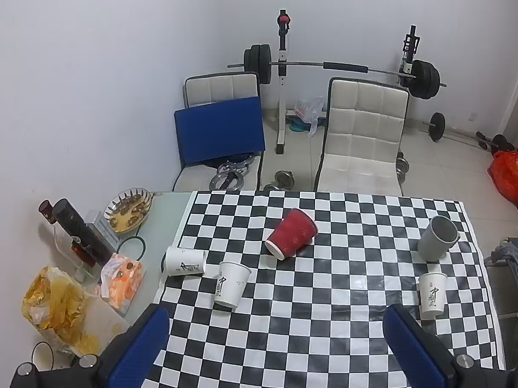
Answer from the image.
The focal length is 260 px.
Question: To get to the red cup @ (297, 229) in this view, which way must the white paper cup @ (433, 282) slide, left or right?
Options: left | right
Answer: left

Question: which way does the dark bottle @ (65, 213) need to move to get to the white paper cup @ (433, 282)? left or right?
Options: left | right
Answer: right

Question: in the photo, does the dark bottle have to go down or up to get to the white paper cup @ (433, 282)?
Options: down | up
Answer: down

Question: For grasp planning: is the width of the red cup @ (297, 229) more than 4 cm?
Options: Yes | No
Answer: Yes

